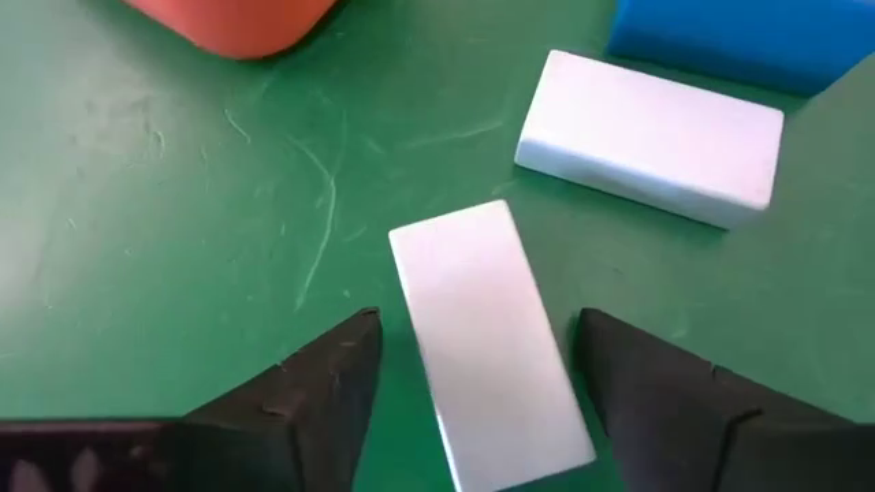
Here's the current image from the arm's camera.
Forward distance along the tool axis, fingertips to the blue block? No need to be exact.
2cm
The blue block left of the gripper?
no
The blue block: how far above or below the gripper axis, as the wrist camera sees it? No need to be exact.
up 7cm
